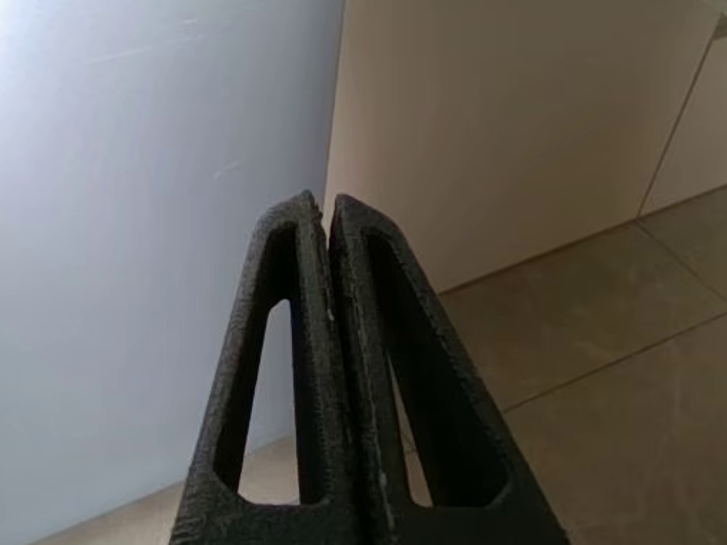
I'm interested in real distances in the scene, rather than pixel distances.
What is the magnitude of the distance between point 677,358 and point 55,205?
0.920m

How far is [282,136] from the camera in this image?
32.56 inches

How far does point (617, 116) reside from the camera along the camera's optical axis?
3.952ft

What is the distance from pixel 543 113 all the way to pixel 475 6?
216 millimetres

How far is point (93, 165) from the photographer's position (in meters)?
0.737

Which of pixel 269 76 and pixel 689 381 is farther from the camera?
pixel 689 381

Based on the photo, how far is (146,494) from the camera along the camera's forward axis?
1091mm

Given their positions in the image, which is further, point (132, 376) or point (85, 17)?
point (132, 376)

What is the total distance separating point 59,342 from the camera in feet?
2.769

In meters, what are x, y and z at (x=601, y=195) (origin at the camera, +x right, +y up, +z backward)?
(0.318, 0.108, -1.317)

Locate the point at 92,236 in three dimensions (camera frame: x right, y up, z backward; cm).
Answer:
(-23.5, 3.2, -78.3)

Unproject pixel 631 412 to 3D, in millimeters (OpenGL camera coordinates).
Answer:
(344, -180, -1275)

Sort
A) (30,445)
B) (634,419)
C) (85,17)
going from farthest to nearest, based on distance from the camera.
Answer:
(634,419) → (30,445) → (85,17)

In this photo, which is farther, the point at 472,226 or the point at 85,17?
the point at 472,226

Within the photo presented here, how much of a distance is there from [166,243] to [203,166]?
85 millimetres

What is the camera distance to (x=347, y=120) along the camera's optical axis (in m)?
0.964

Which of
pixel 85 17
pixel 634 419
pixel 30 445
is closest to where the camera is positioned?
pixel 85 17

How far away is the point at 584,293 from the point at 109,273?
793 mm

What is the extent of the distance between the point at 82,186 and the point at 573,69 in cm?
60.8

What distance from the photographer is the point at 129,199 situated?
77.9 centimetres

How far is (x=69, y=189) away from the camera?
0.739m

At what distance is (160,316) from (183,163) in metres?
0.183

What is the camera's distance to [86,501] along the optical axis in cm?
103.7
